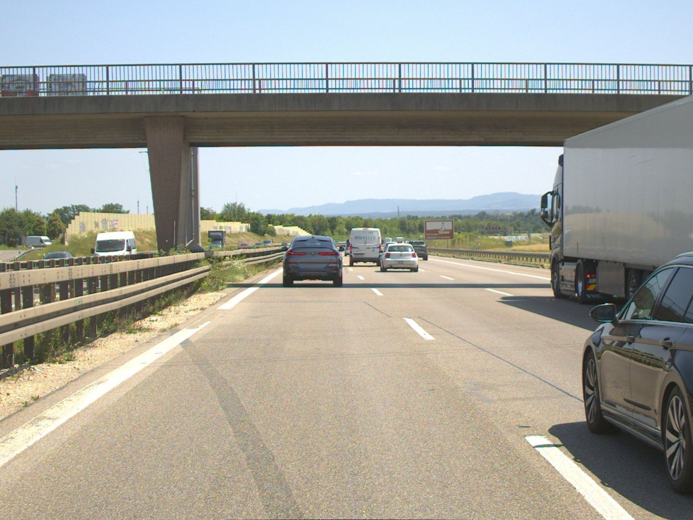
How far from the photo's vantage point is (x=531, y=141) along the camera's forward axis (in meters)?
49.7

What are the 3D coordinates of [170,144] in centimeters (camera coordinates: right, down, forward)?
(-584, -383, 4934)

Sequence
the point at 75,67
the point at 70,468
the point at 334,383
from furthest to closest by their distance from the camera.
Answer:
the point at 75,67 → the point at 334,383 → the point at 70,468

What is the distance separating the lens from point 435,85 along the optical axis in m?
53.3

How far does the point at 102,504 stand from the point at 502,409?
5.97 metres

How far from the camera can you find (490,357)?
20.0m

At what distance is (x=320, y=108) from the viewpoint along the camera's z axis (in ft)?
159

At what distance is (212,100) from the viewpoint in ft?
159

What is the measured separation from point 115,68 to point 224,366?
3150 centimetres

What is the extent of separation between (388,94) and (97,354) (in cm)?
2907

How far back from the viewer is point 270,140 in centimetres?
4967

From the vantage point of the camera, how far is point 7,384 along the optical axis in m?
16.0

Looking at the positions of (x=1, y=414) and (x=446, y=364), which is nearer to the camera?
(x=1, y=414)

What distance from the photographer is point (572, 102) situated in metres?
48.5

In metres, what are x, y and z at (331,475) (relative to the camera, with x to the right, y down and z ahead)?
(-0.10, 1.43, 9.93)

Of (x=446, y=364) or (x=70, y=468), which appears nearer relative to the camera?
(x=70, y=468)

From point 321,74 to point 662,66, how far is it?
1117 centimetres

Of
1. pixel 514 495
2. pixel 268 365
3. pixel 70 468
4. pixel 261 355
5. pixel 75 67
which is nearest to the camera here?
pixel 514 495

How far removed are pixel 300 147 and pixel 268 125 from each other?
2529 mm

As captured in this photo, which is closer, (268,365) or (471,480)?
(471,480)

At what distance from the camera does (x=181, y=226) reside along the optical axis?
162 feet

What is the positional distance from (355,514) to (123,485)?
5.66ft

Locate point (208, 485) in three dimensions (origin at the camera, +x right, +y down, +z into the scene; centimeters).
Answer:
(-89, 144, 960)
